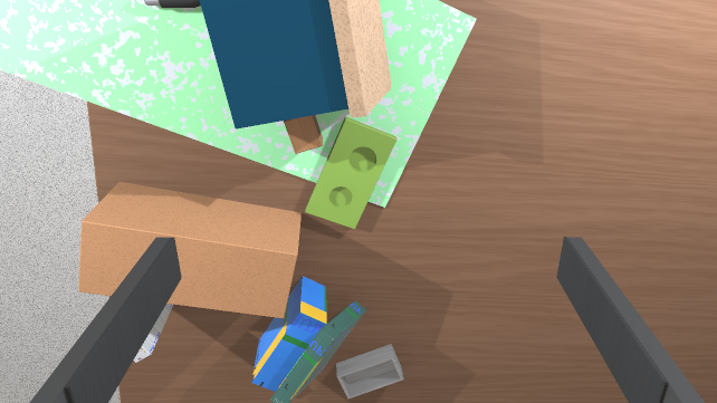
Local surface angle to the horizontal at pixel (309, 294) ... 90 degrees
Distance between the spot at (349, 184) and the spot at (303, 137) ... 8 cm
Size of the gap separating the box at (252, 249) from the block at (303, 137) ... 8 cm
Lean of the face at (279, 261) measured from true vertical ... 90 degrees
